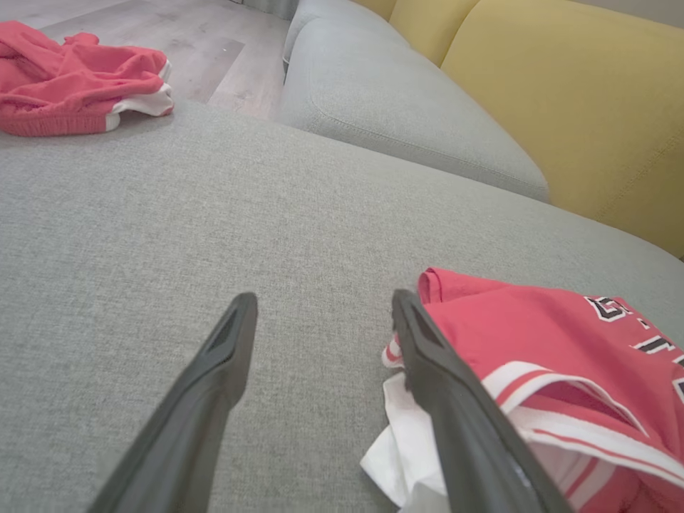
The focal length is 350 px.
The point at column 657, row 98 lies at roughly 65 cm from the camera.
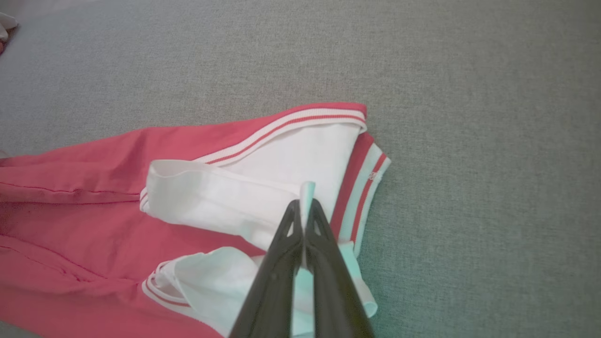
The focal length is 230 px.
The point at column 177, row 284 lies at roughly 13 cm from the camera.
